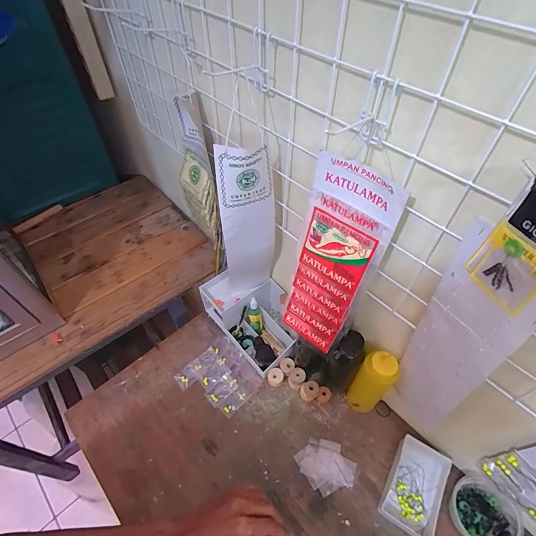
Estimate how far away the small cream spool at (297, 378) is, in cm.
70.8
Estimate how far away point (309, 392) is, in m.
0.672
